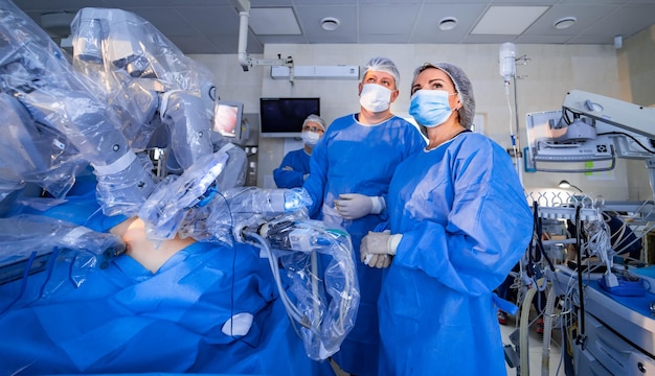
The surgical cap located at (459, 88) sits 129 centimeters from the camera.
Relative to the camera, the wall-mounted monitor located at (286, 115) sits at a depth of 351 centimeters.
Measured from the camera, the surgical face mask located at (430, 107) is 127 centimeters away.
